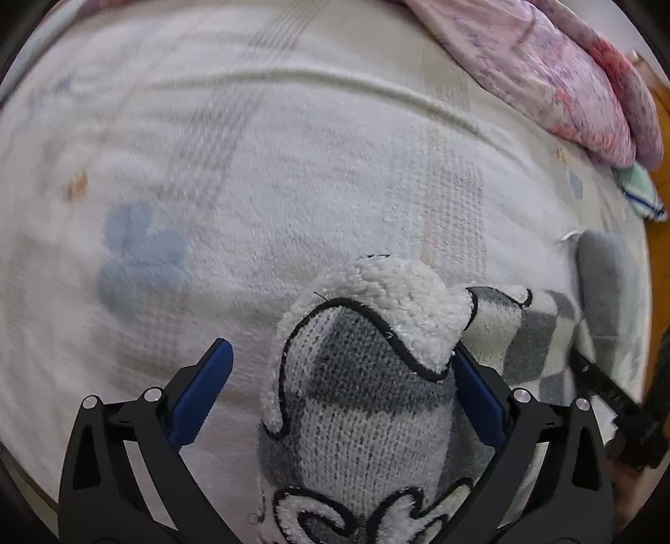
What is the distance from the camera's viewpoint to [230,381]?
0.132 m

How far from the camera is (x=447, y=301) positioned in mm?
94

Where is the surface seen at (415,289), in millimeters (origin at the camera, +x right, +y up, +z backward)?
(29, -7, -92)

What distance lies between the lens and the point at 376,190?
0.562 feet

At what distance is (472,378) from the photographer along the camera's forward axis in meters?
0.081

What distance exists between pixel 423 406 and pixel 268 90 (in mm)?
232

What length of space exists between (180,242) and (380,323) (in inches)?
5.00

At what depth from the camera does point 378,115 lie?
0.608ft

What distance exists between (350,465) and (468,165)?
9.56 inches

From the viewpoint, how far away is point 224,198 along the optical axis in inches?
5.77

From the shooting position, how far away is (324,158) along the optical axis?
0.166m

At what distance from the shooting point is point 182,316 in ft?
0.430

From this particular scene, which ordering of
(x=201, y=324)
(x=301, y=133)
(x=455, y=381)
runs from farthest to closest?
1. (x=301, y=133)
2. (x=201, y=324)
3. (x=455, y=381)

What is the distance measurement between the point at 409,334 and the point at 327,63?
242 millimetres

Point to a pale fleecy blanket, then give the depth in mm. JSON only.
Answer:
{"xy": [293, 176], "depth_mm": 159}

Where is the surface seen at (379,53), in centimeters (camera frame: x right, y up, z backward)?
(4.8, 24.0, -20.5)

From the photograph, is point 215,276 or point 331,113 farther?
point 331,113

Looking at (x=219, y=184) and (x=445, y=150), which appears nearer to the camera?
(x=219, y=184)
